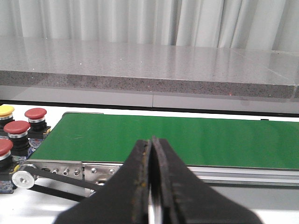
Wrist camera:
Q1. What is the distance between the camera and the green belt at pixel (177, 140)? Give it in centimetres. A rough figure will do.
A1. 37 centimetres

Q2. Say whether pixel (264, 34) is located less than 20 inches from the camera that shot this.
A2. no

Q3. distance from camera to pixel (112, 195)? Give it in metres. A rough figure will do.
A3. 0.07 metres

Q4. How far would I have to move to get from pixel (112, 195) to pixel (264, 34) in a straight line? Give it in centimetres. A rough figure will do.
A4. 112 centimetres

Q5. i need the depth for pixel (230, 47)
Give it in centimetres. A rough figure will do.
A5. 103 centimetres

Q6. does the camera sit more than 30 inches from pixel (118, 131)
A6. no

